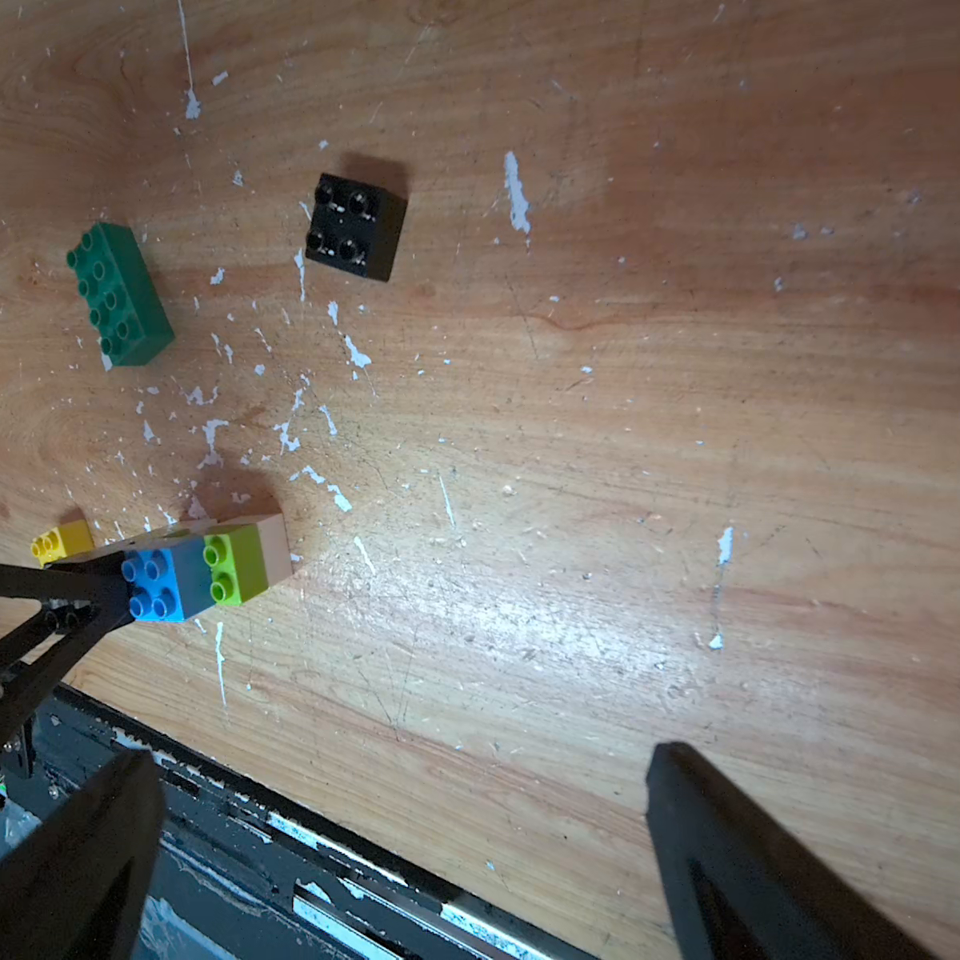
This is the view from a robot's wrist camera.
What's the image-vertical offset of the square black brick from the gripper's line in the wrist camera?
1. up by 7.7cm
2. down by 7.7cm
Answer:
1. up by 7.7cm
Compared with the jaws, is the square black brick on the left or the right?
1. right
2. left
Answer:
2. left
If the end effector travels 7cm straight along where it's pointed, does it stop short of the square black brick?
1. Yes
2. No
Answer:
1. Yes
